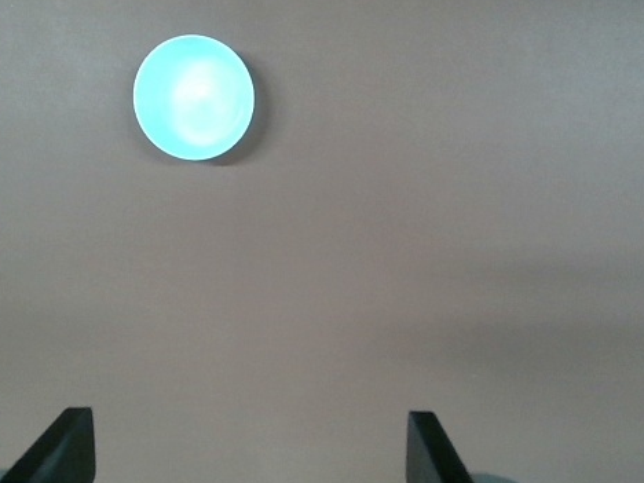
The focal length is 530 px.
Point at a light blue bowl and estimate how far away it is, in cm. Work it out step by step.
Location: (194, 95)
Edge pixels: (194, 35), (194, 160)
Apparent size = 160 − 35 = 125 px
Actual size ≈ 12.2 cm
Distance = focal length × actual size / apparent size = 530 × 12.2 / 125 = 51.7 cm
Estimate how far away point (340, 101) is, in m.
0.556
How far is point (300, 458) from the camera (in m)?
0.627
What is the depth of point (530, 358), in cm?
59.4
